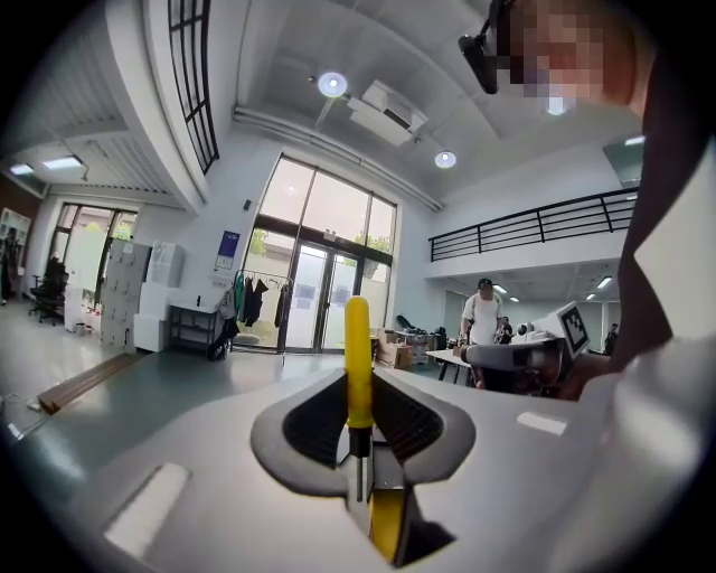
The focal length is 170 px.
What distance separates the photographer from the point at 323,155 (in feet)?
11.30

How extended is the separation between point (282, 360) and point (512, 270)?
15.952 ft

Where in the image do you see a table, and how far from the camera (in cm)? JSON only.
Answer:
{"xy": [449, 357], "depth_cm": 167.7}

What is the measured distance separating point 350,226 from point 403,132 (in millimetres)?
2564

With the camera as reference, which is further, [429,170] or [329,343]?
[429,170]

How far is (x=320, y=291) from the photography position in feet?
11.90

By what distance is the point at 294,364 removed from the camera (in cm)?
272.8

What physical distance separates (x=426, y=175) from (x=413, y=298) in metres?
4.02

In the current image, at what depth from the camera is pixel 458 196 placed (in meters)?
4.19

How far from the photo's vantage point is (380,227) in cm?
452.4

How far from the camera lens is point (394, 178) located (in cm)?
405.4

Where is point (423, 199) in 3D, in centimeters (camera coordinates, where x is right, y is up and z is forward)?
(199.8, 257.3, 458.0)

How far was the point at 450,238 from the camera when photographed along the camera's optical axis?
433.8 centimetres

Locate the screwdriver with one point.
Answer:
(357, 358)

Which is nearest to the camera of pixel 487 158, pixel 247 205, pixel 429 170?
pixel 247 205

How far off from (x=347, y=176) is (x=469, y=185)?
3.43 metres

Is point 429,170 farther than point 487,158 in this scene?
Yes

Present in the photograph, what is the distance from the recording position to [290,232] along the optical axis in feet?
10.82

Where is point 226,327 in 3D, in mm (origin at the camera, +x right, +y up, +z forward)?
(-2116, -693, 2274)
